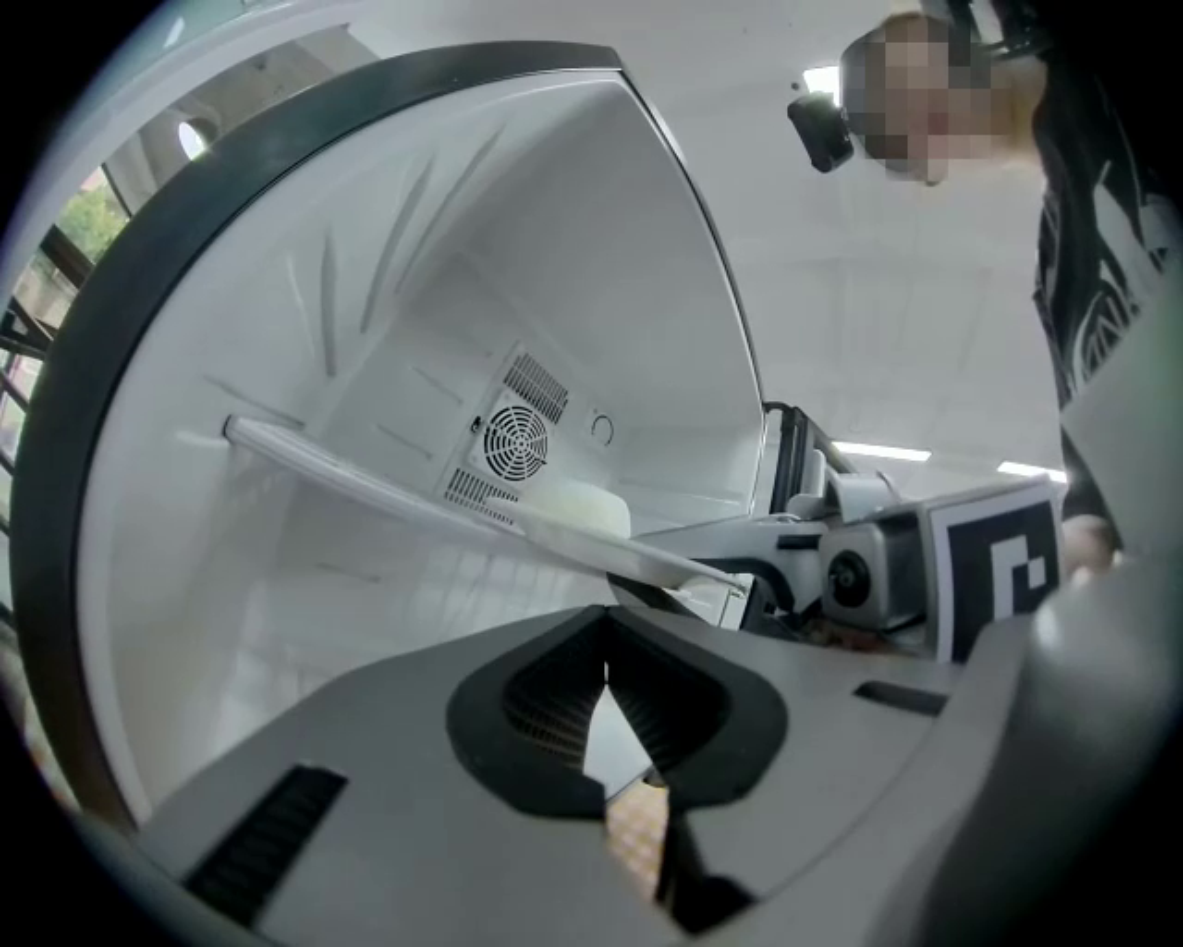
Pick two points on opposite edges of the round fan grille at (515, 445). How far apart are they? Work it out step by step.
Physical span ≈ 8.1 cm
Endpoints: (515, 405), (515, 479)
Apparent span = 479 - 405 = 74 px
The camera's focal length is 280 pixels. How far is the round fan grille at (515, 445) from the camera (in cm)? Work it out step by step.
Distance from the camera = focal length * physical span / apparent span = 280 * 8.1 / 74 = 30.6 cm
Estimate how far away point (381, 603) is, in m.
0.205
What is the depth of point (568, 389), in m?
0.350
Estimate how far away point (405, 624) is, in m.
0.220
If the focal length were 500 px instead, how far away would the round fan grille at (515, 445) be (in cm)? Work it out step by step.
Distance from the camera = focal length * physical span / apparent span = 500 * 8.1 / 74 = 54.7 cm
